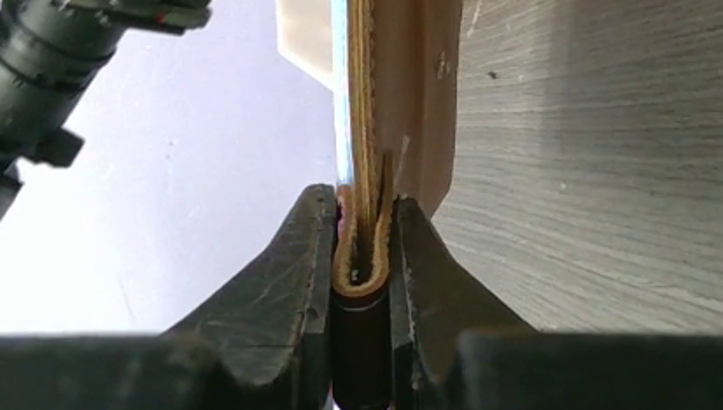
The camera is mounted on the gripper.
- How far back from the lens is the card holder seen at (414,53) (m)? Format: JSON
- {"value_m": 0.145}
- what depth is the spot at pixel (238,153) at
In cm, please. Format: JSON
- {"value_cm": 82.2}
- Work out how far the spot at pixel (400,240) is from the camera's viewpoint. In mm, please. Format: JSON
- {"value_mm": 117}
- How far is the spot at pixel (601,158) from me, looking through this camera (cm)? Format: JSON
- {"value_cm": 23.8}
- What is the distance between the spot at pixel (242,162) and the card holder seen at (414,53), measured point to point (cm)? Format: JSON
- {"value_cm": 69.3}
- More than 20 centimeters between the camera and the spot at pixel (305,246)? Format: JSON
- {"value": false}
